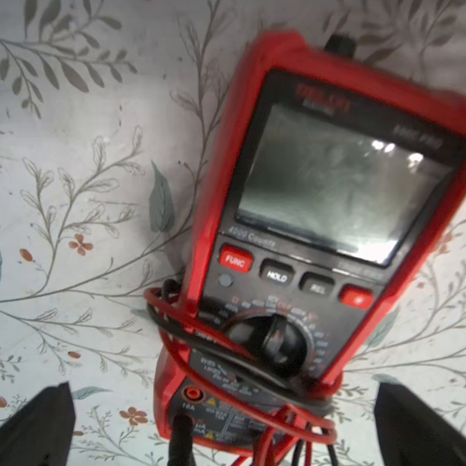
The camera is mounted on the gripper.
Q1. Work out how much the end effector should move sideways and vertically to point at the red multimeter at (350, 159). Roughly is fine.
A1. Right: 41 millimeters / up: 57 millimeters.

Q2. Distance from the jaw tips to the red multimeter at (350, 159) along the approach axis? Roughly is fine.
A2. 36 millimeters.

